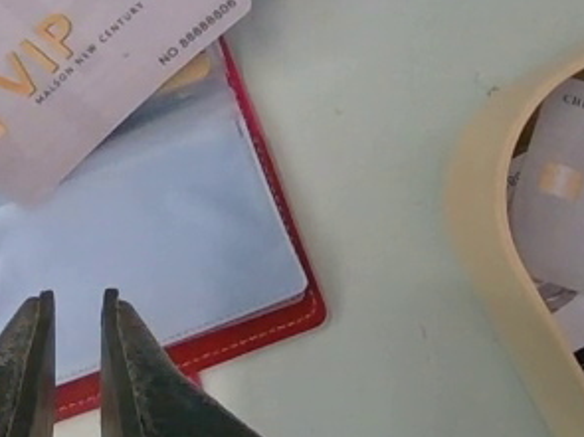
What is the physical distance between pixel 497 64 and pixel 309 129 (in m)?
0.059

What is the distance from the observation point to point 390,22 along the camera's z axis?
0.265 m

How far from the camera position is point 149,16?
21.2 cm

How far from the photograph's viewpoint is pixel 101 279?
241 millimetres

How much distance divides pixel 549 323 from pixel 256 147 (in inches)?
3.51

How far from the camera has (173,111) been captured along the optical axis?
0.813 ft

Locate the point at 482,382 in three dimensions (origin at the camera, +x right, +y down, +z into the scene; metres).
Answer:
(0.054, 0.049, 0.275)

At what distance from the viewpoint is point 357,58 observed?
262mm

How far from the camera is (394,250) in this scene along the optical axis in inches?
10.51

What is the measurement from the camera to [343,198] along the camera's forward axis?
263mm

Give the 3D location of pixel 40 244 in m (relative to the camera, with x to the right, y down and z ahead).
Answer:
(-0.072, 0.007, 0.237)

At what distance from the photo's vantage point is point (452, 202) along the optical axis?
260 millimetres

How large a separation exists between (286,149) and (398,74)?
0.131ft

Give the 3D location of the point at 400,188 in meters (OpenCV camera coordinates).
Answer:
(0.030, -0.009, 0.267)

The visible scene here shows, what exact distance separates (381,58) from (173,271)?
0.288 ft

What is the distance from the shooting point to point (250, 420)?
0.845 ft

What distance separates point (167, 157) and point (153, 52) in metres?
0.038
